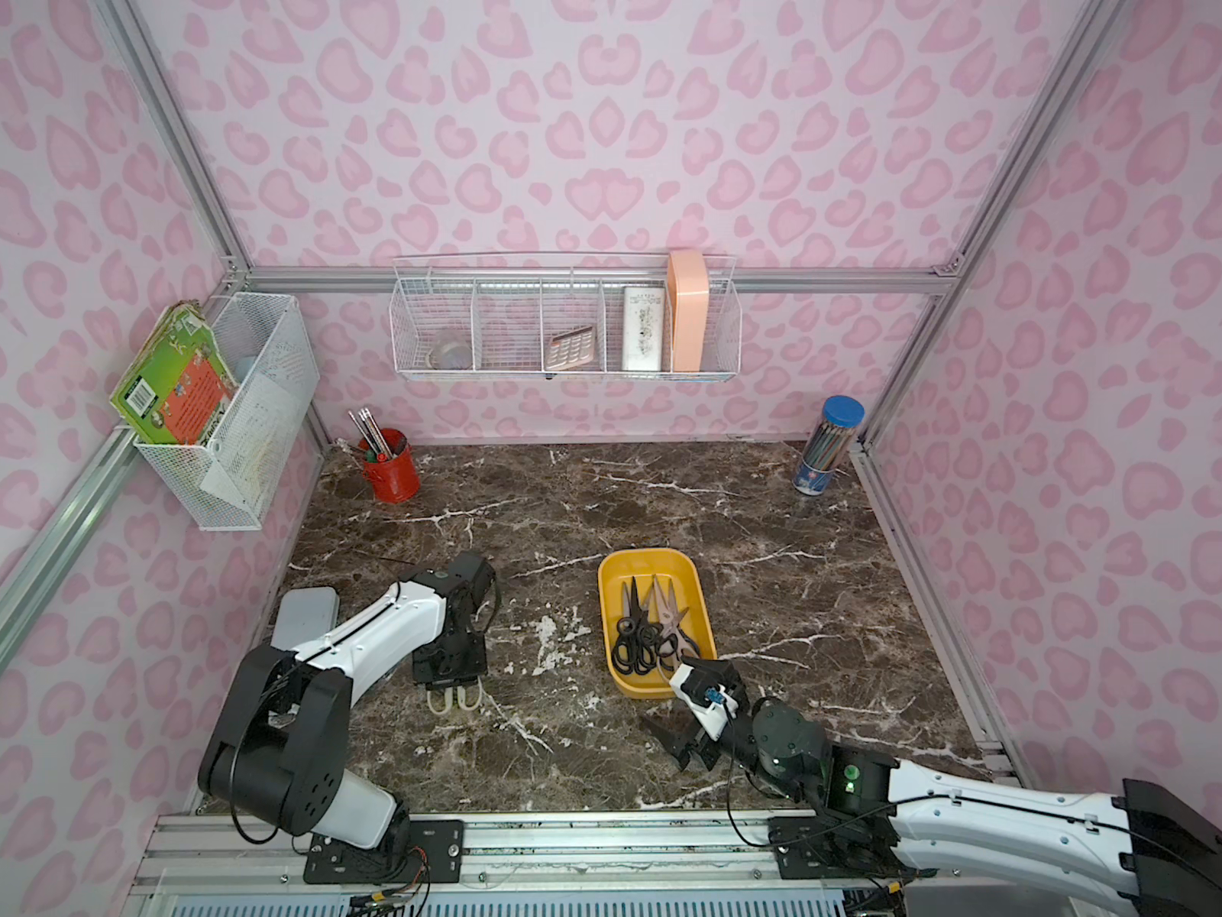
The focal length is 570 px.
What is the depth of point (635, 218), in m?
0.915
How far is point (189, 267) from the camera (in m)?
0.846
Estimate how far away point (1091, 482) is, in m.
0.763
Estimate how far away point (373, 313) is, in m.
1.039
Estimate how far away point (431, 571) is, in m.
0.680
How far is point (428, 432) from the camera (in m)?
1.270
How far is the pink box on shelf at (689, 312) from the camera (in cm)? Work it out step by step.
Opposite edges: (689, 251), (689, 372)
Physical span ≈ 18.3 cm
Apparent span = 372 - 251 = 121 px
Depth = focal length · physical span / apparent span = 570 · 18.3 / 121 = 86.2 cm
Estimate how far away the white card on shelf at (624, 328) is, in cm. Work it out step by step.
Opposite edges: (623, 371), (625, 286)
Physical span ≈ 13.6 cm
Apparent span = √((625 - 623)² + (371 - 286)²) = 85 px
Depth = focal length · physical span / apparent span = 570 · 13.6 / 85 = 91.2 cm
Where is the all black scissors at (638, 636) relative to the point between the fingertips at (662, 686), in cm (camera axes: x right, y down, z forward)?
-1.6, -3.3, 13.9
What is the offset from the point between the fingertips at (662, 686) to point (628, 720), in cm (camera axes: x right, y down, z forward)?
-3.6, 8.0, 8.6
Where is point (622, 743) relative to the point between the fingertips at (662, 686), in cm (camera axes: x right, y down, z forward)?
-4.8, 10.7, 6.4
